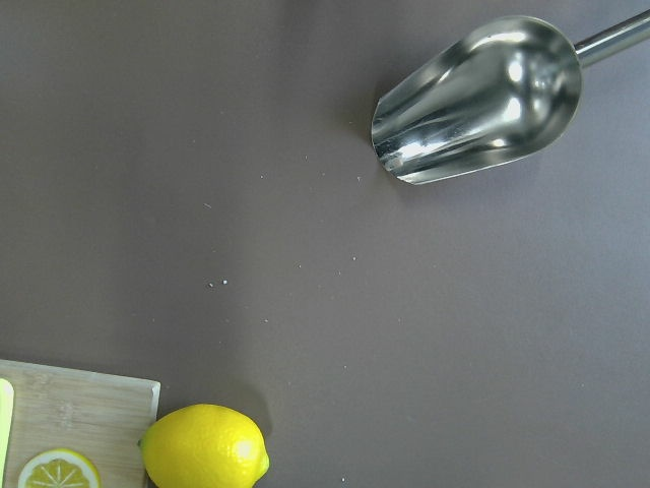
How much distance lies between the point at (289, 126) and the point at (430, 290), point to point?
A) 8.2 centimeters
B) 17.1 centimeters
B
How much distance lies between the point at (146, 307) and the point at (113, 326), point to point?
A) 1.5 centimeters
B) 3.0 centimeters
B
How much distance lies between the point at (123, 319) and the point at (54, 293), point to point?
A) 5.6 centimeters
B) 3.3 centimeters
A
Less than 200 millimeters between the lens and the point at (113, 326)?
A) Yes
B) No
B
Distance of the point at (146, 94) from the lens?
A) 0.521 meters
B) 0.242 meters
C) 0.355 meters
C
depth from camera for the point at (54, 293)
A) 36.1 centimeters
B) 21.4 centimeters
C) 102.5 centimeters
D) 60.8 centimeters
A
